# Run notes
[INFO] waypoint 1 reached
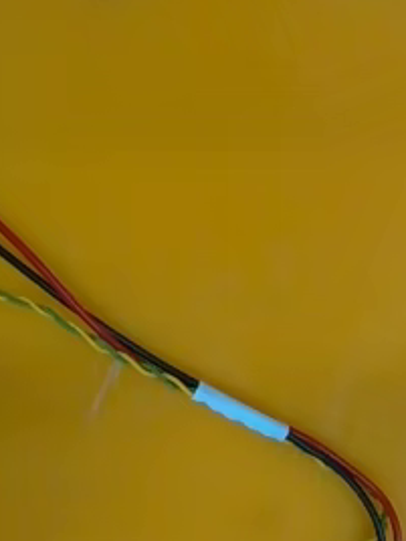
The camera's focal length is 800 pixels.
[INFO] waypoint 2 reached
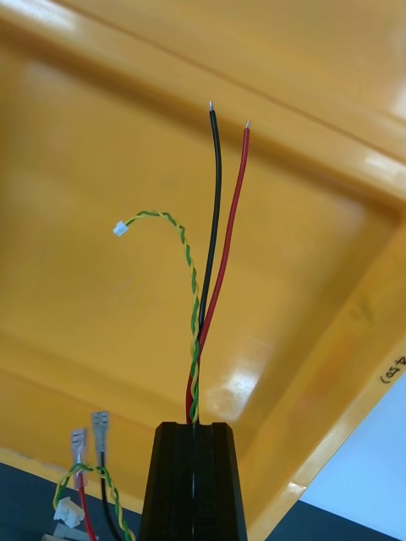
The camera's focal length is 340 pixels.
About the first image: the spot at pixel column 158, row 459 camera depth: 202 millimetres
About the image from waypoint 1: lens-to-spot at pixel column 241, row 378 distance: 192 millimetres
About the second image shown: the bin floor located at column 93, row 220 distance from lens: 248 millimetres
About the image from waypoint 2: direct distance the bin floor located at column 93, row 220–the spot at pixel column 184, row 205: 69 millimetres
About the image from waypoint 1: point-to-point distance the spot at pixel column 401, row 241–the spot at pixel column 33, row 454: 103 millimetres
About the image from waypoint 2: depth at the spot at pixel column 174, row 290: 265 millimetres
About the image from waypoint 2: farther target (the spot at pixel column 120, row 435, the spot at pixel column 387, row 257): the spot at pixel column 120, row 435
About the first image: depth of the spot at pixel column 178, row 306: 185 millimetres
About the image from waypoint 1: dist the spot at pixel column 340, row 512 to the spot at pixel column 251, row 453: 28 millimetres
